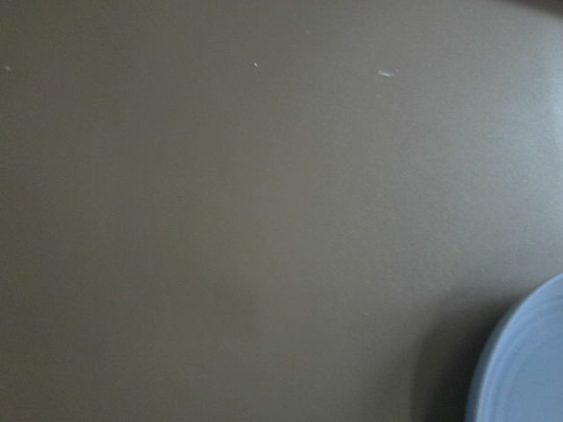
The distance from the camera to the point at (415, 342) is 244 mm.
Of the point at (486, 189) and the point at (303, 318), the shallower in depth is the point at (303, 318).
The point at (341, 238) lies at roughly 243 mm from the camera.
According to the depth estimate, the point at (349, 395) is 228 mm from the camera.
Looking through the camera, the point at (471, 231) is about 269 mm away.
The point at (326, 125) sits 253 mm from the camera.
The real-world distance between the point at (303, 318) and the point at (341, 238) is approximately 52 mm.
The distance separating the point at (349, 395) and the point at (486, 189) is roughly 163 mm.
